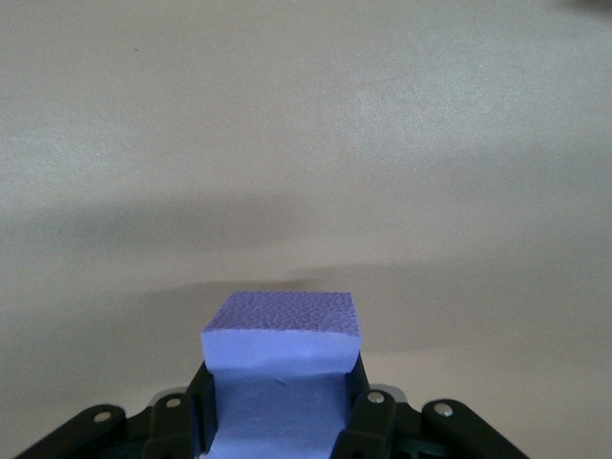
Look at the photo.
[request] Is the spot at [371, 312] nearer the camera than the spot at [229, 62] is? (Y/N)
[reply] N
[request] Is the spot at [126, 163] nearer the camera than the spot at [534, 409] is? (Y/N)
[reply] Y
[request] Can you tell how far the spot at [571, 207] is from the camera in mm? Just the number.
[reply] 237
